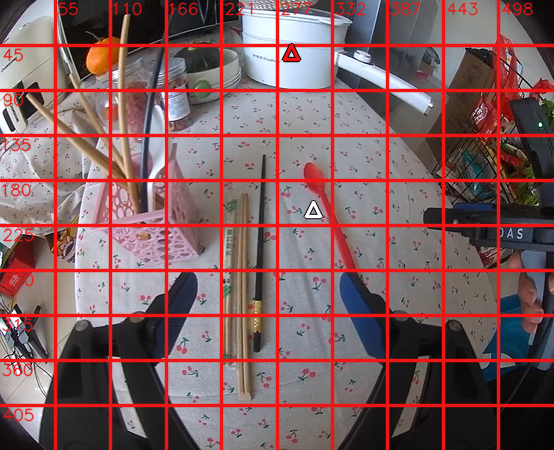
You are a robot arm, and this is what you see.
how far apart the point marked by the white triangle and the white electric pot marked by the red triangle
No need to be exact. 0.30 meters
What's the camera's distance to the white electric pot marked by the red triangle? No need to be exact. 0.30 meters
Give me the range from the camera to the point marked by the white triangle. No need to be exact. 0.26 meters
